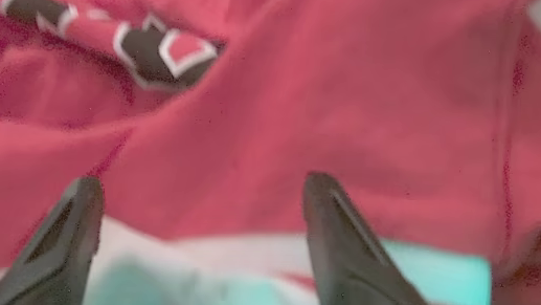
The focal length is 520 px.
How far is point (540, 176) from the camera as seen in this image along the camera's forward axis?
0.100 m

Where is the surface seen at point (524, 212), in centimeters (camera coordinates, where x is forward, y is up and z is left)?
(9.7, -1.0, -4.4)

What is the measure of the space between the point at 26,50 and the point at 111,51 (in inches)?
1.48

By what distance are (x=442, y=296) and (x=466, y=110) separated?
0.035 meters

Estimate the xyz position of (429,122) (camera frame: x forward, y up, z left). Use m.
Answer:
(0.107, 0.006, -0.031)

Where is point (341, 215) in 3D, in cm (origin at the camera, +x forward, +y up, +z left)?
(9.6, -1.1, -1.3)

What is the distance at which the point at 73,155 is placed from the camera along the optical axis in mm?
134

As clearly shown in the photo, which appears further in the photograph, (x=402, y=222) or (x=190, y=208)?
(x=190, y=208)

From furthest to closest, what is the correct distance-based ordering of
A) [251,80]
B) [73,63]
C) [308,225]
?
[73,63] → [251,80] → [308,225]

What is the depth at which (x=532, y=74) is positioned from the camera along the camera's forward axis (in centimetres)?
11.4

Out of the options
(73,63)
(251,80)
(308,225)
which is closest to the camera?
(308,225)

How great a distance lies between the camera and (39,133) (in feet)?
0.445

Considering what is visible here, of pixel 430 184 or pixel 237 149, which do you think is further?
pixel 237 149

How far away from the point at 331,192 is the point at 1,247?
0.298 feet

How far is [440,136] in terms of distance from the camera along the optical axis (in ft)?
0.348

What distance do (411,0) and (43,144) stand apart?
97 mm

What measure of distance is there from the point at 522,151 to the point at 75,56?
14.3cm

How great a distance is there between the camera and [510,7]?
98 mm

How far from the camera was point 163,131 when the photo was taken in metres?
0.132

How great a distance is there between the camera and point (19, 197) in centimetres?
13.1

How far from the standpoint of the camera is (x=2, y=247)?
0.428ft

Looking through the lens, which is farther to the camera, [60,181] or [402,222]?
[60,181]

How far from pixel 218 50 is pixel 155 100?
31 mm
